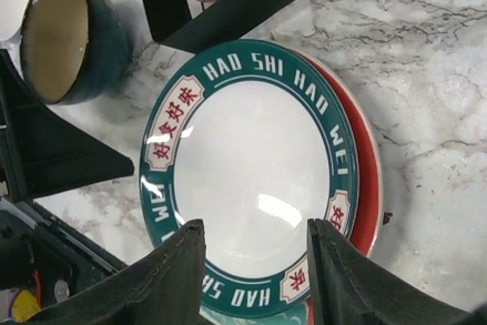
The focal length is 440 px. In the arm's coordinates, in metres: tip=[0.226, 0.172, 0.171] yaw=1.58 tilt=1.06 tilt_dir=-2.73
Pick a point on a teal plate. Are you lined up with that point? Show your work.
Teal plate: at (261, 65)
Where the gripper would land if it went straight down: (410, 213)
Offset right in the image ≈ -0.093 m
Offset up in the image ≈ 0.105 m
Image right, in the arm's axes = (cos(yaw), sin(yaw)) = (cos(1.58), sin(1.58)) = (-0.009, 1.000)
Image up, in the arm's axes = (-sin(yaw), cos(yaw)) = (-1.000, -0.009)
Move = offset right * image right + offset up * image up = -0.093 * (-0.009, 1.000) + 0.105 * (-1.000, -0.009) = (-0.104, -0.094) m
Goal = tip + move = (0.226, 0.172) + (-0.104, -0.094) = (0.122, 0.078) m
Distance to move = sqrt((-0.104)^2 + (-0.094)^2) = 0.140 m
Lined up (within 0.02 m)? 0.140 >= 0.02, so no
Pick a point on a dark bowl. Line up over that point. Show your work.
Dark bowl: at (75, 46)
Where the gripper would land if it went straight down: (410, 213)
Offset right in the image ≈ -0.267 m
Offset up in the image ≈ 0.146 m
Image right, in the arm's axes = (cos(yaw), sin(yaw)) = (cos(1.58), sin(1.58)) = (-0.009, 1.000)
Image up, in the arm's axes = (-sin(yaw), cos(yaw)) = (-1.000, -0.009)
Move = offset right * image right + offset up * image up = -0.267 * (-0.009, 1.000) + 0.146 * (-1.000, -0.009) = (-0.144, -0.268) m
Goal = tip + move = (0.226, 0.172) + (-0.144, -0.268) = (0.082, -0.096) m
Distance to move = sqrt((-0.144)^2 + (-0.268)^2) = 0.304 m
Lined up before moving (within 0.02 m)? 0.304 >= 0.02, so no
